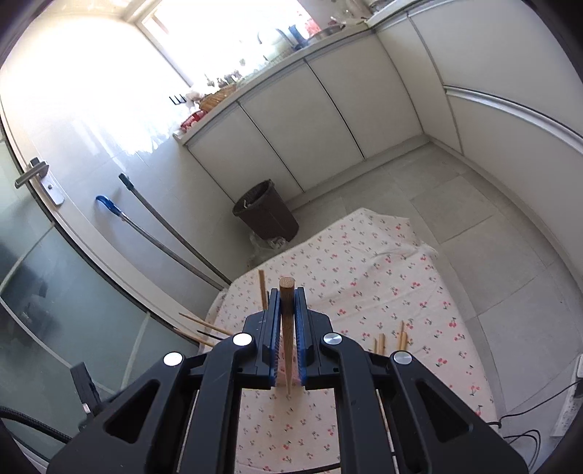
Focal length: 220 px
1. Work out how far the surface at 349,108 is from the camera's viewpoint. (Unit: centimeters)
96.2 centimeters.
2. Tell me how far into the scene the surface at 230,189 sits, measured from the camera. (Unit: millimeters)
1293 millimeters.
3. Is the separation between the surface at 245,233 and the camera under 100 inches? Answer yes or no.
Yes.
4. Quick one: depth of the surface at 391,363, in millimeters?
63 millimeters.
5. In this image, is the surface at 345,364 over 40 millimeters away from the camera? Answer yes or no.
Yes.
